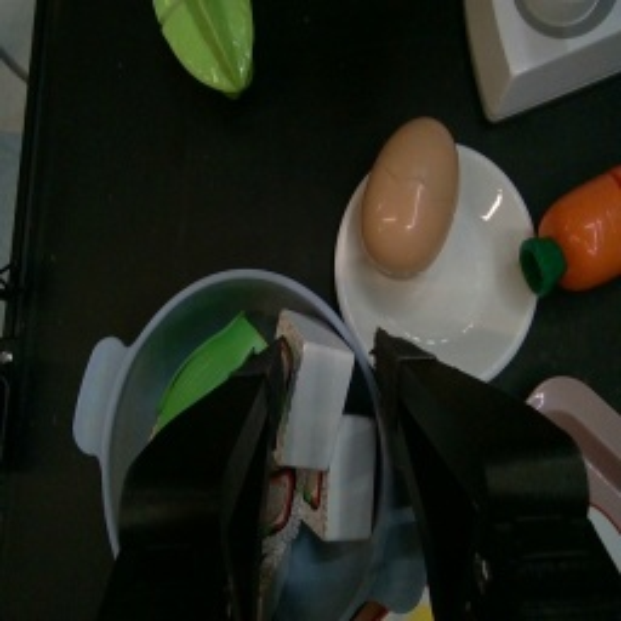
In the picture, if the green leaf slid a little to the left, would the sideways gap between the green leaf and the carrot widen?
yes
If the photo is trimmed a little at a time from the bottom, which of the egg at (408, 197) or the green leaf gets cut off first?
the egg
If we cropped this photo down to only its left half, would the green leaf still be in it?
yes
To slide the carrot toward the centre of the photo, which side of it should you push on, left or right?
right
